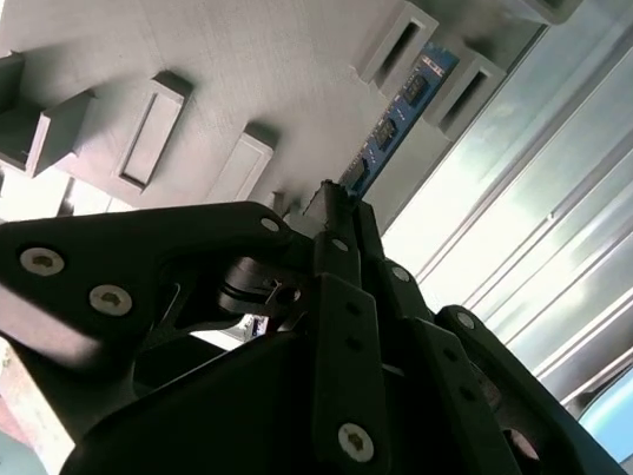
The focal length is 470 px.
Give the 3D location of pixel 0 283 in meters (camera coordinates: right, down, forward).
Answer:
(-0.047, 0.007, 0.067)

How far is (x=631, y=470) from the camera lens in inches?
12.44

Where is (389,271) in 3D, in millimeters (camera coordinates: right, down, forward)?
(20, 10, 131)

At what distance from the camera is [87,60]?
216mm

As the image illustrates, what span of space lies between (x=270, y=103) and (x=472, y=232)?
0.133 meters

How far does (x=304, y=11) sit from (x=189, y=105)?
6.9 cm

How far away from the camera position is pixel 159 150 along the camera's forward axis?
0.229 meters

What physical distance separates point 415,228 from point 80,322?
8.57 inches

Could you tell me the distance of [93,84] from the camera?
0.221 m

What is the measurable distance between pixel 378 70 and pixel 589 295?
0.638 ft

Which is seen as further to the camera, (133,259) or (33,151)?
(33,151)

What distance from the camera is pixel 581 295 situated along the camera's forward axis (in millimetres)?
286

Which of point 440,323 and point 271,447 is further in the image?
point 440,323

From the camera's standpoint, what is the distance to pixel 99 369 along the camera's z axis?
0.231ft

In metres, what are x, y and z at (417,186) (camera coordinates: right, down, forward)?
(0.055, -0.027, 0.254)

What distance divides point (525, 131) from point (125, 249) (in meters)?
0.213

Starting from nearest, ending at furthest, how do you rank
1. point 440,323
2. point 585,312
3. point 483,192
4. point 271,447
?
point 271,447 < point 440,323 < point 483,192 < point 585,312

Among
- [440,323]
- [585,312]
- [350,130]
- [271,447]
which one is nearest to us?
[271,447]

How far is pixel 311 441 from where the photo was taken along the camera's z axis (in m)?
0.063

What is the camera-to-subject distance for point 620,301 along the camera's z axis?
28.8cm

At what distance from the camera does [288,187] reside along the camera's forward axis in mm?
247

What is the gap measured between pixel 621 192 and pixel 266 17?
0.205 m

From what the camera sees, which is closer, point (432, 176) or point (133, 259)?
point (133, 259)
